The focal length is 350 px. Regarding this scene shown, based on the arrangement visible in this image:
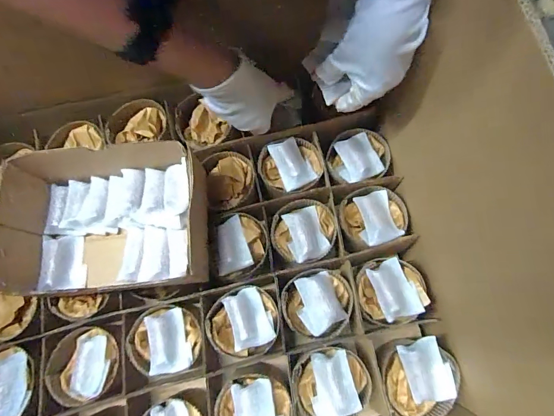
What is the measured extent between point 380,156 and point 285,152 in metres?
0.135

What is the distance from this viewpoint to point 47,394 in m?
0.431

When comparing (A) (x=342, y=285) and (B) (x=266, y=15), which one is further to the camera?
(A) (x=342, y=285)

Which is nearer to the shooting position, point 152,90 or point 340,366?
point 340,366

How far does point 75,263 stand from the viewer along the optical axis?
454 millimetres

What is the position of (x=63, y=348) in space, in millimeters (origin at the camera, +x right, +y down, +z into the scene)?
(-262, 174, 452)

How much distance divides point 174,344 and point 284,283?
0.151 meters

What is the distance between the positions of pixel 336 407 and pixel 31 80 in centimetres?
57.3

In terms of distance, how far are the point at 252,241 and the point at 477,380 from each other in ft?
0.972

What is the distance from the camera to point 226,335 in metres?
0.452

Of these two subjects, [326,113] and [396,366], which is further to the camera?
[326,113]

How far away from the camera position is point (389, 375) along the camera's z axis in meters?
0.420

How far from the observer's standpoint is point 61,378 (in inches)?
17.50

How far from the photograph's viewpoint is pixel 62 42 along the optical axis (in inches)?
19.60

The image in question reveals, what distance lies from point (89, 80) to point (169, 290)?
32.6 cm

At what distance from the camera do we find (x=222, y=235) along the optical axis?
1.495 ft

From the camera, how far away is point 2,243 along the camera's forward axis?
38.9 centimetres

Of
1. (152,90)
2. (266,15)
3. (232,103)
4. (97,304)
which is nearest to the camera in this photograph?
(266,15)

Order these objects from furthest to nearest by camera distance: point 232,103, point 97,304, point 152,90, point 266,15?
point 152,90
point 97,304
point 232,103
point 266,15

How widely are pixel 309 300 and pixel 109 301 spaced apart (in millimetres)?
251

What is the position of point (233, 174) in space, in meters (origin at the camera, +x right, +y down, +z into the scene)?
(-0.058, -0.047, 0.493)

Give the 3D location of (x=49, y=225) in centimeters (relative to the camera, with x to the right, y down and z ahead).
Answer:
(-28.1, 2.2, 45.4)

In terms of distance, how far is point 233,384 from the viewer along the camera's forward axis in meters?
0.414
